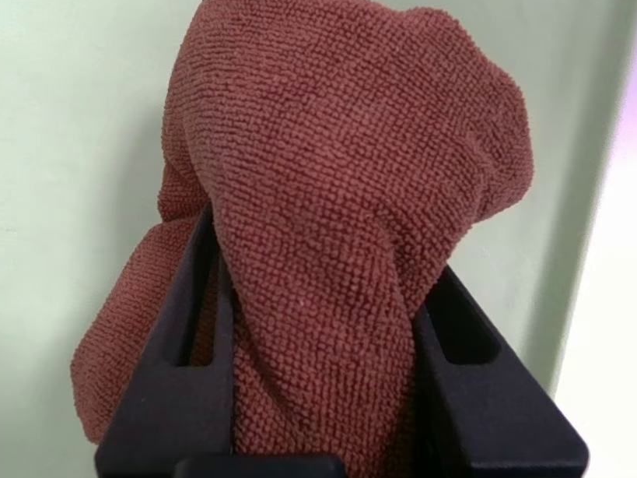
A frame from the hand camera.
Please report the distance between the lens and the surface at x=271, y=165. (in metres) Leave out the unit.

0.077

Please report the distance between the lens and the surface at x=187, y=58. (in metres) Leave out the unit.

0.091

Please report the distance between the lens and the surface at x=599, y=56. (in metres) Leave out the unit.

0.205

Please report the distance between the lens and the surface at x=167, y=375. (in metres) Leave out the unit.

0.070

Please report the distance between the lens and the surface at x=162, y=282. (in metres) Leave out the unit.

0.101

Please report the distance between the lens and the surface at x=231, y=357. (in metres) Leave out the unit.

0.074

